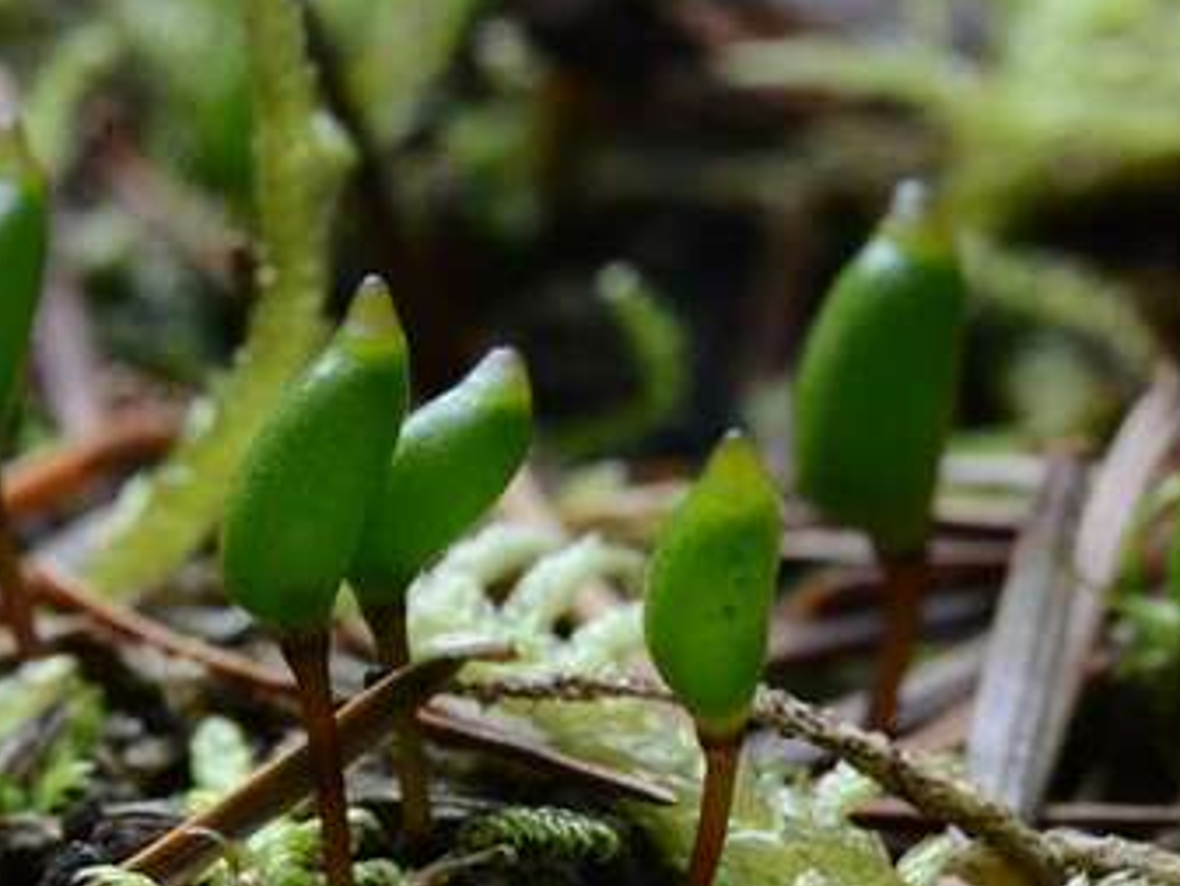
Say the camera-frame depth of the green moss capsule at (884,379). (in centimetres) The green moss capsule at (884,379) sits about 5.8 centimetres away.
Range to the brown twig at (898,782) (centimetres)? 5.6 centimetres.
